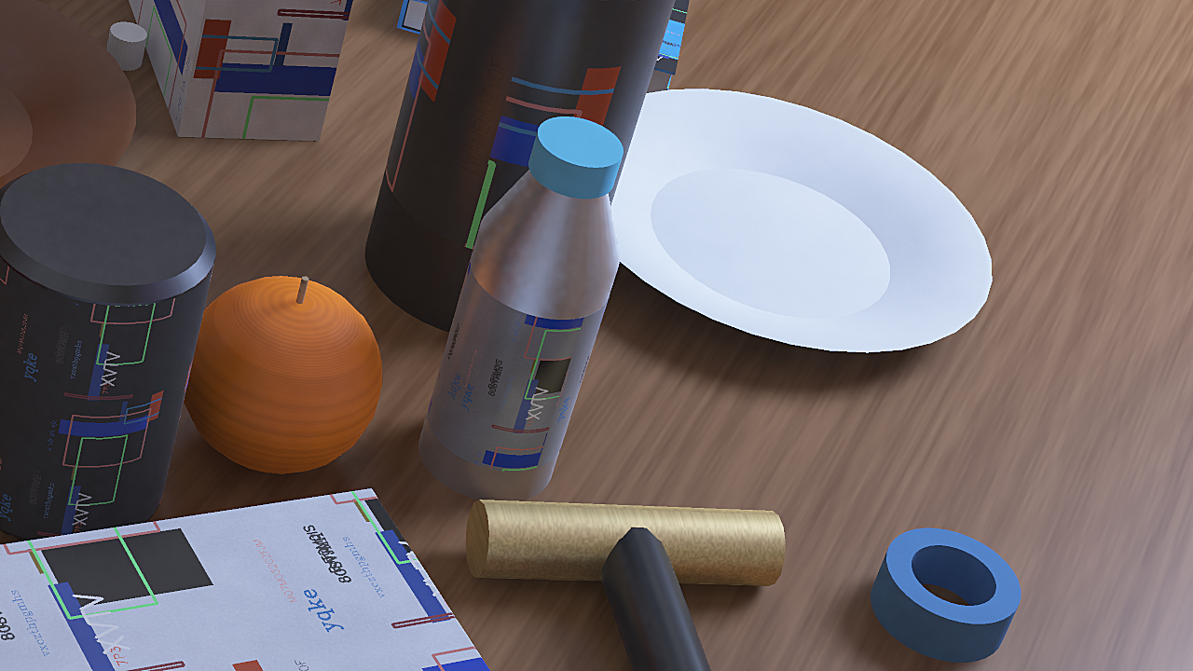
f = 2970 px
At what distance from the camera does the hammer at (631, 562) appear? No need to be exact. Around 1020 millimeters.
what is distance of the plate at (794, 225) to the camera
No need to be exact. Around 1258 millimeters.
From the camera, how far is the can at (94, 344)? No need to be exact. Around 934 millimeters.
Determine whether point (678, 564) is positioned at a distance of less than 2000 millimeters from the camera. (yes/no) Yes.
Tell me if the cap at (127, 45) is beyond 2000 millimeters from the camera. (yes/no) No.
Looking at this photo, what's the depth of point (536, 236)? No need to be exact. Around 1006 millimeters.
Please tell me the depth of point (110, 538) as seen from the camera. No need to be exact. Around 914 millimeters.
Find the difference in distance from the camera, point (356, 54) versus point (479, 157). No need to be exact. Around 189 millimeters.
